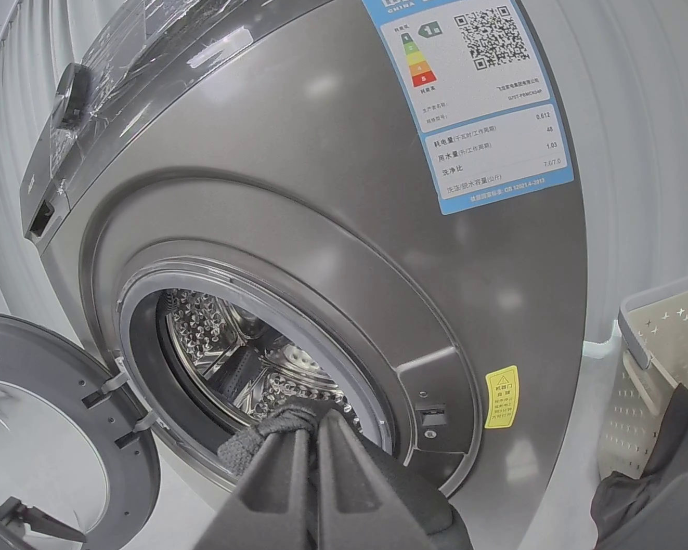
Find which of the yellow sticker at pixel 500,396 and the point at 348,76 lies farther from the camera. yellow sticker at pixel 500,396
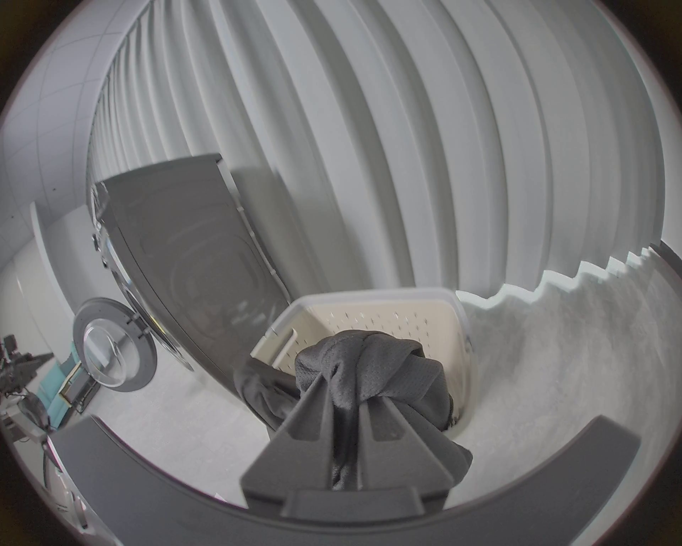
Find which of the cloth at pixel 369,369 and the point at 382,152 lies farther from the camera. point at 382,152
